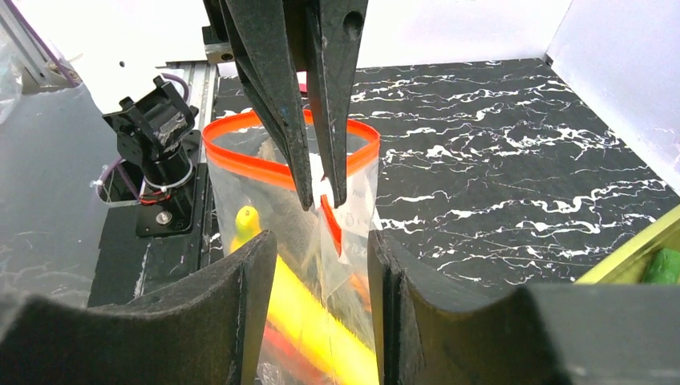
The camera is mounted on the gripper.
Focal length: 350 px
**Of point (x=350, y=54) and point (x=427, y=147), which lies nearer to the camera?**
point (x=350, y=54)

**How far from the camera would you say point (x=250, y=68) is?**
16.0 cm

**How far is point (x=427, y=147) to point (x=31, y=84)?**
71.4 cm

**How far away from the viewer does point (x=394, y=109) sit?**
63.2 cm

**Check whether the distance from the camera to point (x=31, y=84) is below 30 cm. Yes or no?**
no

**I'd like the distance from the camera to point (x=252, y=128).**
24.1 cm

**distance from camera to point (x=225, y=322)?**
8.4 cm

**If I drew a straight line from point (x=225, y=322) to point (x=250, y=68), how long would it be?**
11.8 cm

